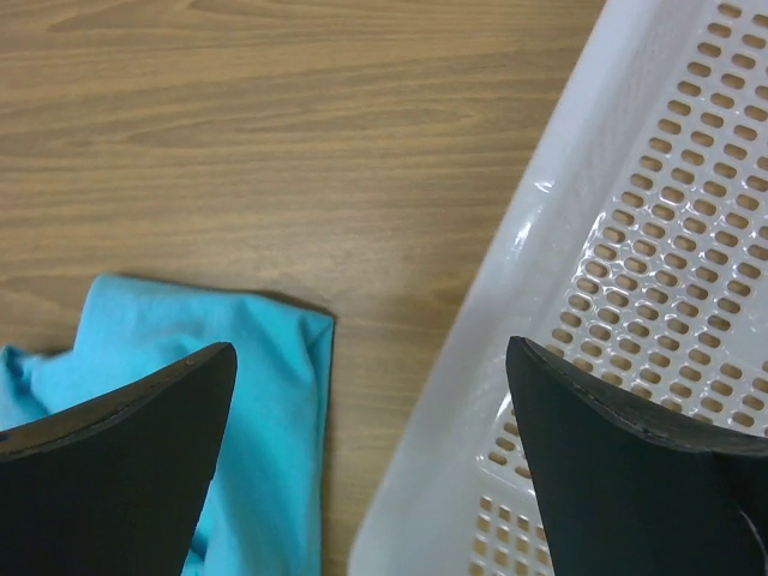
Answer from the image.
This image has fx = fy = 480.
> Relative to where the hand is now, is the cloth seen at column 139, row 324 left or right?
That's left.
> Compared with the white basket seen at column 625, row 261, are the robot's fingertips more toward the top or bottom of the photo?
The robot's fingertips are closer to the bottom edge than the white basket seen at column 625, row 261.
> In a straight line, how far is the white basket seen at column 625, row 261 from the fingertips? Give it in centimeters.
roughly 16.4 centimeters
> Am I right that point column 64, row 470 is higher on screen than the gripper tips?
No.
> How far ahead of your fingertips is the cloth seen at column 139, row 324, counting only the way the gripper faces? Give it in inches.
2.8 inches in the pointing direction.
